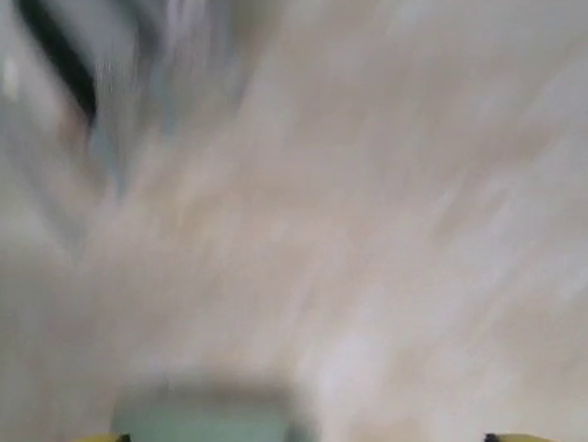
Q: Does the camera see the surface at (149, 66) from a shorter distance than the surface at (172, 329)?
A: Yep
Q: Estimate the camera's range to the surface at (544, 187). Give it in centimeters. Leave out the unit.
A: 23.5
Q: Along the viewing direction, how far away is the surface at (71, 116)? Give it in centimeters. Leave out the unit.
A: 22.3
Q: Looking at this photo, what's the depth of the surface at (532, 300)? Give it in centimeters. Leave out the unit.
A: 22.9
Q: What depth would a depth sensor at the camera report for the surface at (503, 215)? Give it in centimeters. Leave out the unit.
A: 23.7
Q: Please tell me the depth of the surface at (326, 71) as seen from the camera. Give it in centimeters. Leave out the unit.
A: 26.7
